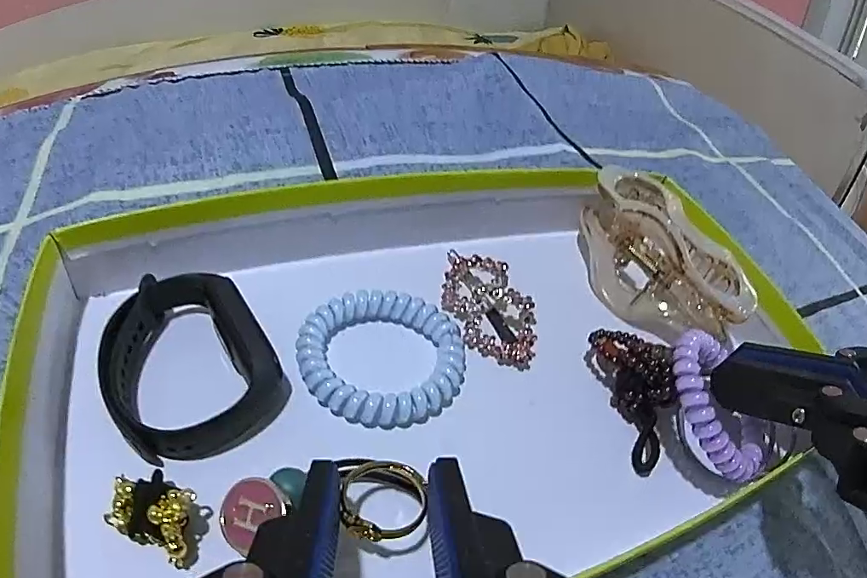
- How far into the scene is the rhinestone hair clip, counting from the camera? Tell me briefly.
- I'd estimate 18.6 cm.
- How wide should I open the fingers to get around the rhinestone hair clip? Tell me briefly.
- Roughly 3.6 cm.
